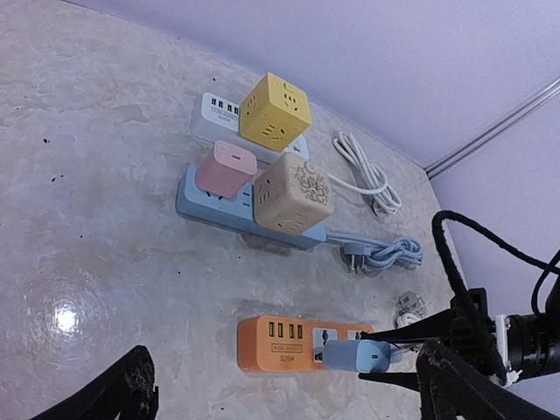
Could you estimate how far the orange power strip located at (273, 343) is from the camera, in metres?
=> It's 0.242m away.
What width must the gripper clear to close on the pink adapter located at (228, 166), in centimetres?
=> Just about 4.3cm.
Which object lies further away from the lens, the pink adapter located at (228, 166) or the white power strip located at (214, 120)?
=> The white power strip is deeper.
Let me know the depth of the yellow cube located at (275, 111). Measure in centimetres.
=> That's 31.2cm.
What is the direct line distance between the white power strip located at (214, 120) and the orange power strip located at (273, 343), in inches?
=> Roughly 9.4in in a straight line.
